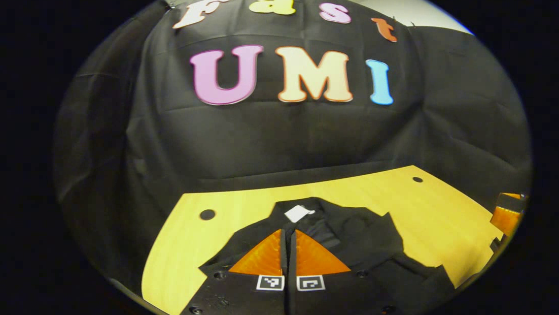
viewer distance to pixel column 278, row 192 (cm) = 52.4
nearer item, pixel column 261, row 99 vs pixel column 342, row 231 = pixel column 342, row 231
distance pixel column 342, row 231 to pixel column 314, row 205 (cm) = 13.0
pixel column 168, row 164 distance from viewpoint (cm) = 64.4
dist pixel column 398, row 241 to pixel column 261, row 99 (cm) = 67.8
